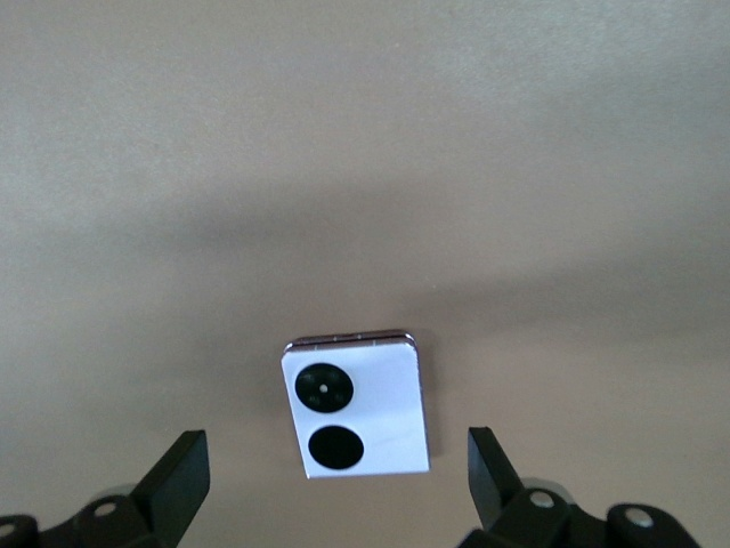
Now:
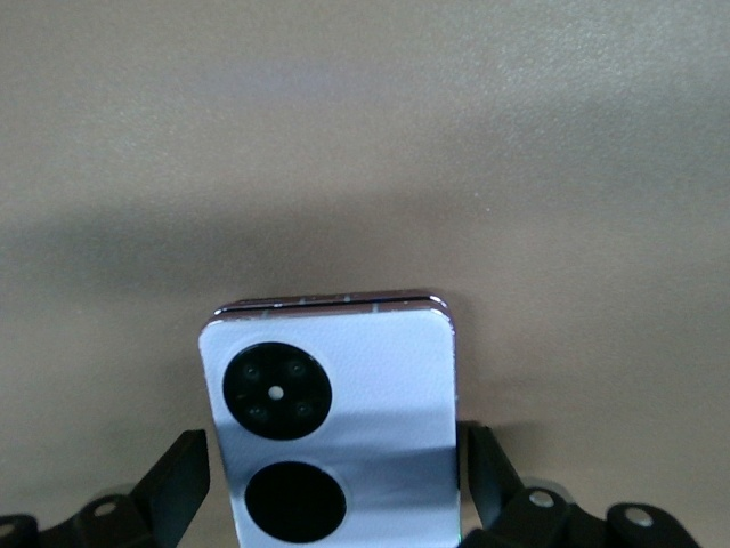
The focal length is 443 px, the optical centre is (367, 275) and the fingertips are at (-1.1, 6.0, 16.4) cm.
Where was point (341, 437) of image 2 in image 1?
[359, 412]
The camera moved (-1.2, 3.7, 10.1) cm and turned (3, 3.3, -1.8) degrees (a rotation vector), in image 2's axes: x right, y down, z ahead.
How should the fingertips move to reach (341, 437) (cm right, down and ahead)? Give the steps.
In image 1: (359, 412)
Lens distortion: small, but the shift is too small to rely on once the turn is undone
Depth ≈ 12.6 cm
Right of the camera = (x − centre x) × depth ÷ focal length = (341 − 367) × 12.6 ÷ 443 = -0.7 cm
Down from the camera = (y − centre y) × depth ÷ focal length = (437 − 275) × 12.6 ÷ 443 = 4.6 cm
Offset = (right, down, depth) − fingertips = (-0.7, 4.6, 12.6) − (-1.1, 6.0, 16.4) = (0.4, -1.4, -3.8) cm
Would closing now pinch that exact spot? maybe
